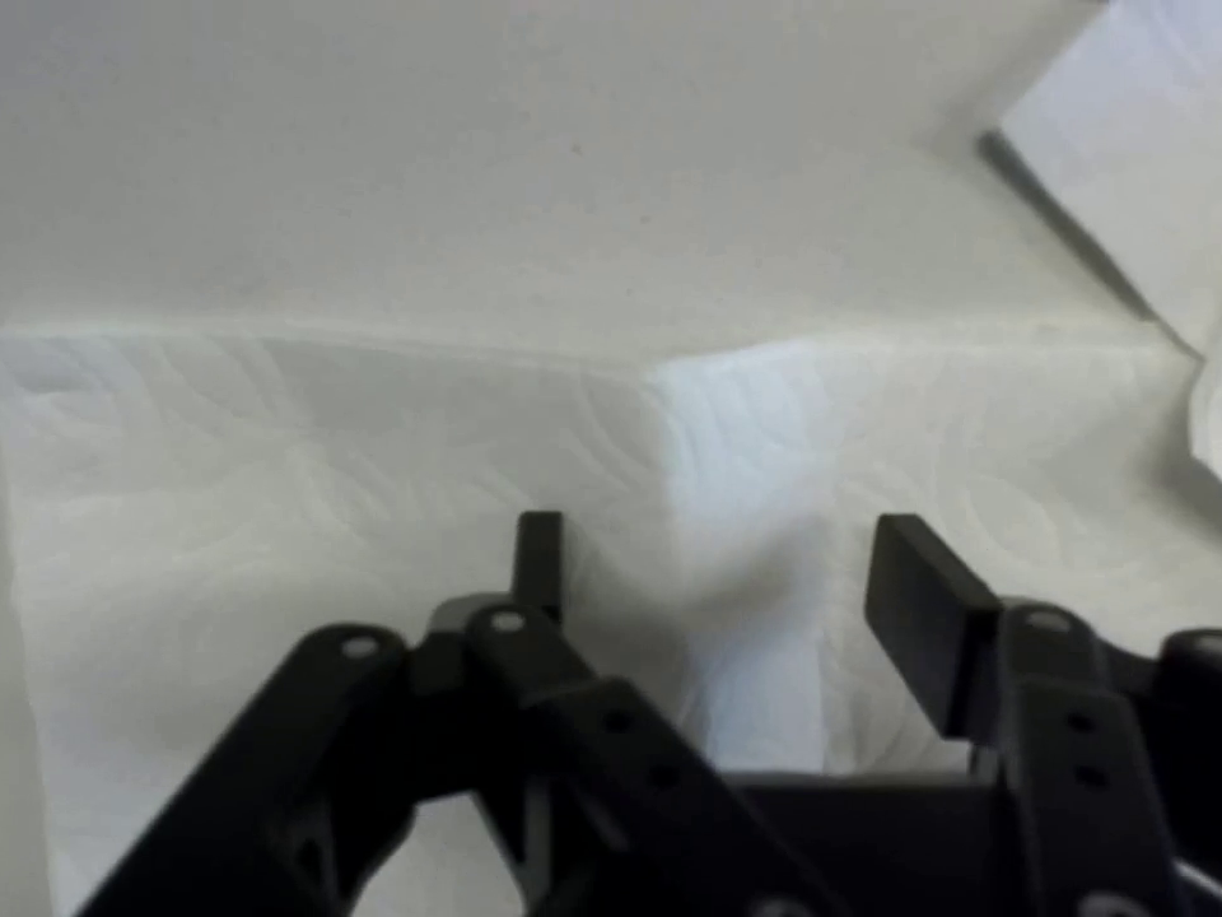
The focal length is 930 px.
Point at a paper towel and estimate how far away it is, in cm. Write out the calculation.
Pixel: (269, 485)
Edge pixels: (21, 624), (1194, 465)
Span in the image = √((1194 − 21)² + (624 − 465)²) = 1184 px
Physical span ≈ 23.0 cm
Distance from the camera = focal length × physical span / span in the image = 930 × 23.0 / 1184 = 18.1 cm
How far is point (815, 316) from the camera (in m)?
0.170
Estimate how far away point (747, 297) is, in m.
0.169
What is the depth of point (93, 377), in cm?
17.3
